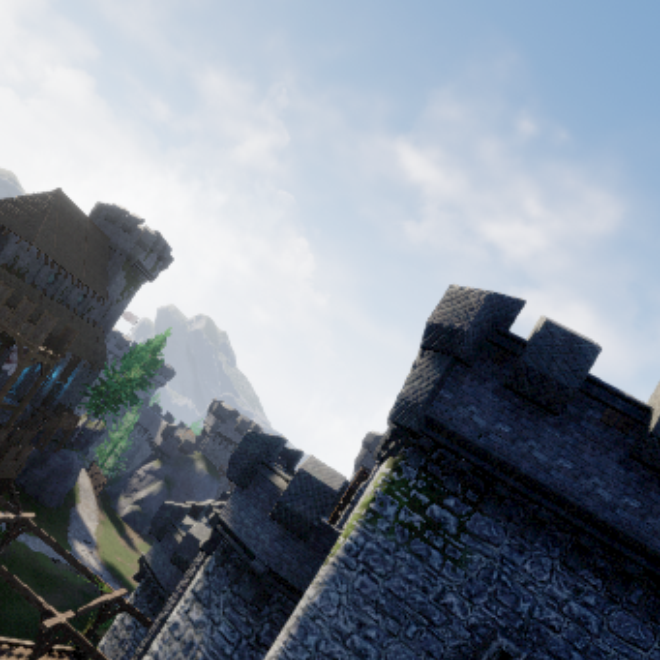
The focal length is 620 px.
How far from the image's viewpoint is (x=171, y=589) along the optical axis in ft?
98.9

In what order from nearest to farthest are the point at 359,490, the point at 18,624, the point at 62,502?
the point at 359,490 → the point at 18,624 → the point at 62,502

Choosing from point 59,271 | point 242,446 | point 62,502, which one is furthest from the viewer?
point 62,502

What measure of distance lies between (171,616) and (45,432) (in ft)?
120

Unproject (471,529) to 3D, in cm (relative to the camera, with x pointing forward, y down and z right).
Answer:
(1556, 476, 321)

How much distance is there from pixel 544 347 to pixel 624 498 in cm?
371

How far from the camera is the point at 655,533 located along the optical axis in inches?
591

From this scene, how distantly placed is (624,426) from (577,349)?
6.62ft

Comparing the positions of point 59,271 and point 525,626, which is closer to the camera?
point 525,626

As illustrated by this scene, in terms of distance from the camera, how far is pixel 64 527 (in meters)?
54.3

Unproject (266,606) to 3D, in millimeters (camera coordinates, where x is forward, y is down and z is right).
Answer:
(19211, 8637, -2093)

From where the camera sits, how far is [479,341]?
16.0 metres

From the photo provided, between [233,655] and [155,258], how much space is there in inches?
2053

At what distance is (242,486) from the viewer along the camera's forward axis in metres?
21.4

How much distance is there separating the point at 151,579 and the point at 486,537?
2205cm

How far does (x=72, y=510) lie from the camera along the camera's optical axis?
6004 cm

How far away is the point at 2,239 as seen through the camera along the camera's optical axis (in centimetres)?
5016

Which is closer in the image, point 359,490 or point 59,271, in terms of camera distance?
point 359,490

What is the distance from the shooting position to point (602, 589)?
49.8 ft

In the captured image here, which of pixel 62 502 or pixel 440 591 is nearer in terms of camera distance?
pixel 440 591

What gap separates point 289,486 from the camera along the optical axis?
19.1 meters

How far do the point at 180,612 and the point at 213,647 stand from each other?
2.26 metres

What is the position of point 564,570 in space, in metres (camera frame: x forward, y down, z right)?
(15.30, 5.49, 5.17)
